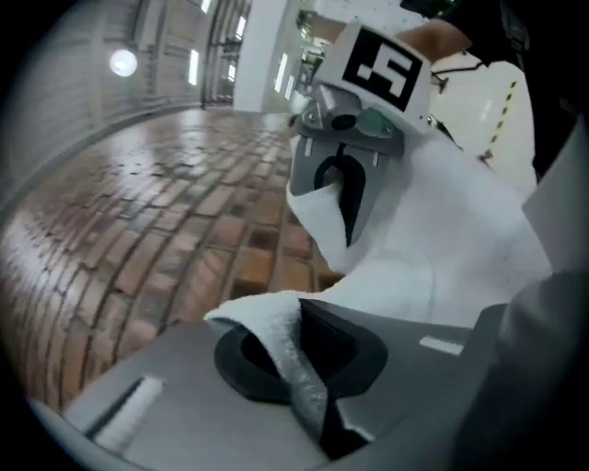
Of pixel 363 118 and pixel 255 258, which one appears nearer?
pixel 363 118

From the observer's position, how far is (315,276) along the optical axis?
0.207m

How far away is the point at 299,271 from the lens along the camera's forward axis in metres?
0.207

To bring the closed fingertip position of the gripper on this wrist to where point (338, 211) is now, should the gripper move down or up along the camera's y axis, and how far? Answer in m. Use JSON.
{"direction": "up", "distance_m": 0.075}

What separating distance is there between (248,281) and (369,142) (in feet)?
0.681

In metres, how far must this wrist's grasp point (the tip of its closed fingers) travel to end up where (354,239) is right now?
0.077

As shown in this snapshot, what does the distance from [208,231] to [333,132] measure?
0.229 m

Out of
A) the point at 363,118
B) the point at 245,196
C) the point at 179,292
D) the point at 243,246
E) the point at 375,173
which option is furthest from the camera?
the point at 245,196

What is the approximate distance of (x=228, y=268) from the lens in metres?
0.184

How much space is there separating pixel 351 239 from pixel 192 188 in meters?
0.355

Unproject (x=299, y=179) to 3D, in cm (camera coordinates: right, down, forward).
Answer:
(0.4, -4.8, 11.6)

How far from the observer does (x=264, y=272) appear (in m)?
0.193

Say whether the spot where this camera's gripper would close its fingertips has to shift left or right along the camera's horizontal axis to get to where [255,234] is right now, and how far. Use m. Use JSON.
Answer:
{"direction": "left", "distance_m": 0.077}

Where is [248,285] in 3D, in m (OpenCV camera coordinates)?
(-0.062, 0.069, 0.175)

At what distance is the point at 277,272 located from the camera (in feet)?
0.648

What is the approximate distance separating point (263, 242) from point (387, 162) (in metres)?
0.201

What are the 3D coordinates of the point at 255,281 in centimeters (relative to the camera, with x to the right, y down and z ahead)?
(-5.5, 6.4, 18.1)

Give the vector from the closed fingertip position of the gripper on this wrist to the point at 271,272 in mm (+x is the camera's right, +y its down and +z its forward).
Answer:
(-43, 2, 85)

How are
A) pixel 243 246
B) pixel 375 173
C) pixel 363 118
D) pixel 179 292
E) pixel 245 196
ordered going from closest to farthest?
pixel 363 118 → pixel 375 173 → pixel 179 292 → pixel 243 246 → pixel 245 196

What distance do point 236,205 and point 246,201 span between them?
2.5cm

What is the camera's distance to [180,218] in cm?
21.8

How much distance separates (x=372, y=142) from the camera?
97 mm

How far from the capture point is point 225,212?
25.3 cm

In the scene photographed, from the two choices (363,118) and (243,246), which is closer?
(363,118)

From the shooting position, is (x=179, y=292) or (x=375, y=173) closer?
(x=375, y=173)

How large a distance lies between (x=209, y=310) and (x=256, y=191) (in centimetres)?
26.4

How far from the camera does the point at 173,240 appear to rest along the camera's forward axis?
18.7cm
